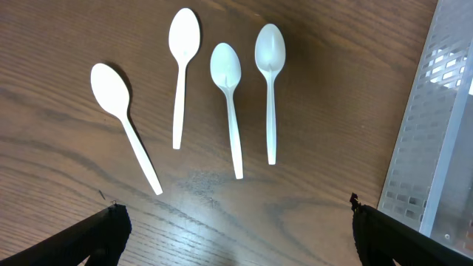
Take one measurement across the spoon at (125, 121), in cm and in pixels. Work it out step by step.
Actual size ~ 17.0 cm
Edges: (96, 64), (161, 192)
Size in the image = sqrt((161 - 96)**2 + (192 - 64)**2) = 144 px
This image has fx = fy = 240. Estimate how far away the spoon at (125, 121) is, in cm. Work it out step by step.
Distance from the camera = focal length * actual size / size in the image = 240 * 17.0 / 144 = 28.3 cm
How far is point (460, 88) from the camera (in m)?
0.223
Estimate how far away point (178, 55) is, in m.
0.292
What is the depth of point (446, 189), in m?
0.291
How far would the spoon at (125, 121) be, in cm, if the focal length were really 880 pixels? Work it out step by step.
Distance from the camera = focal length * actual size / size in the image = 880 * 17.0 / 144 = 103.9 cm
